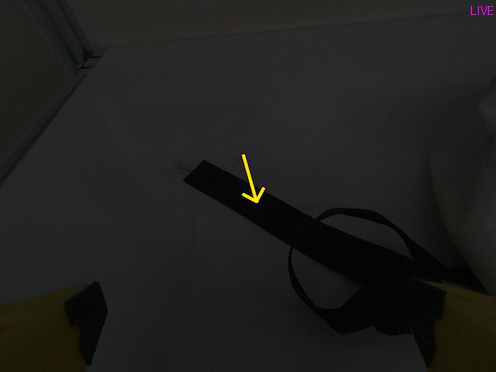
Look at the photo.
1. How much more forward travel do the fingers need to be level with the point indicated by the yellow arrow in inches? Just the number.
4.6
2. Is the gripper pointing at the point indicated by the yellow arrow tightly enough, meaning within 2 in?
Yes.
